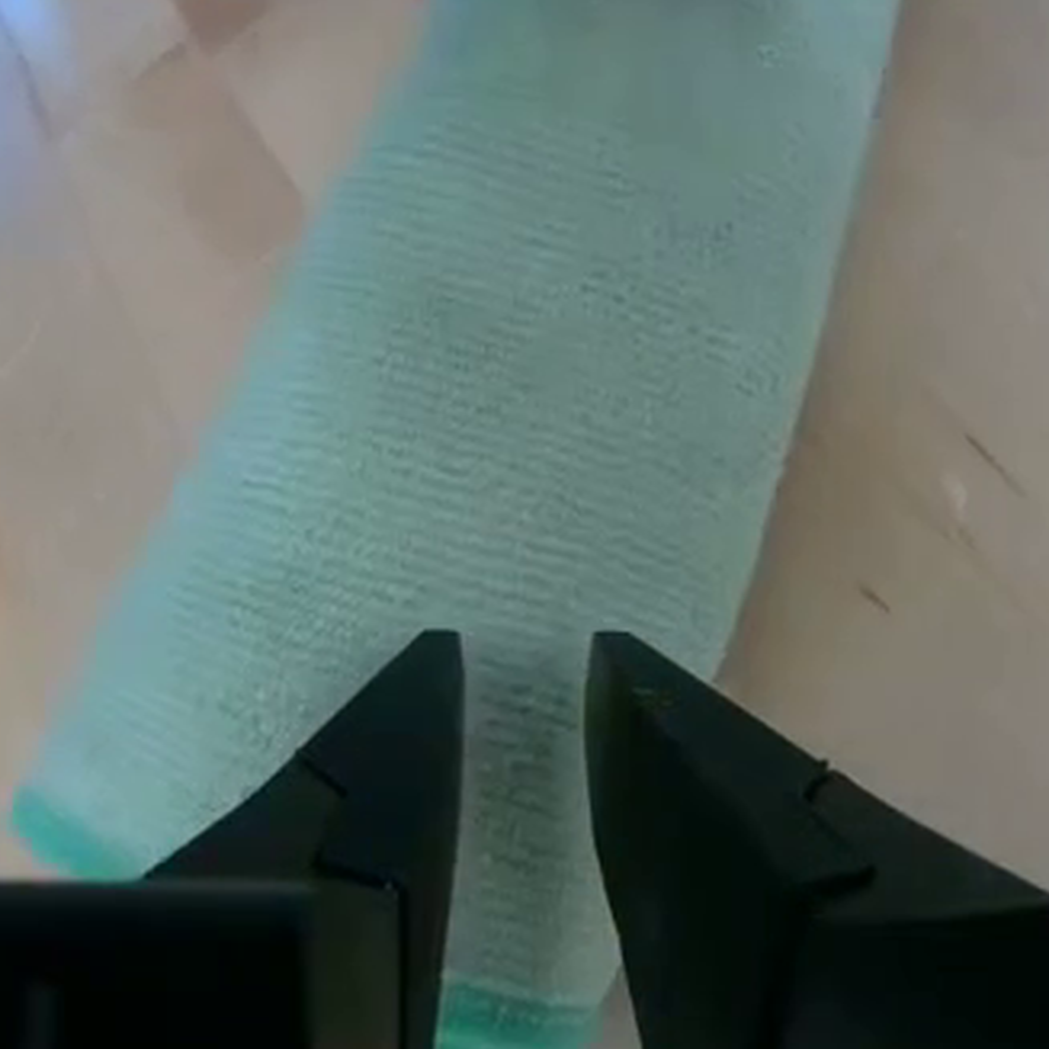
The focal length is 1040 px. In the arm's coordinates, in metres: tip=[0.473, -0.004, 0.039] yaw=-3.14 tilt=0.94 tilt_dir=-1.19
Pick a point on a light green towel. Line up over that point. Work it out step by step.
Light green towel: pixel (482, 469)
Spot straight below the gripper: (560, 707)
Gap right in the image ≈ -0.005 m
Gap up in the image ≈ 0.029 m
Image right, in the arm's axes = (cos(yaw), sin(yaw)) = (cos(-3.14), sin(-3.14)) = (-1.000, -0.002)
Image up, in the arm's axes = (-sin(yaw), cos(yaw)) = (0.002, -1.000)
Move = gap right × image right + gap up × image up = -0.005 × (-1.000, -0.002) + 0.029 × (0.002, -1.000) = (0.005, -0.029) m
Goal = tip + move = (0.473, -0.004) + (0.005, -0.029) = (0.478, -0.033) m
Length of the move = √(0.005² + (-0.029)²) = 0.029 m
Lined up to begin with (within 0.02 m)? 0.029 ≥ 0.02, so no
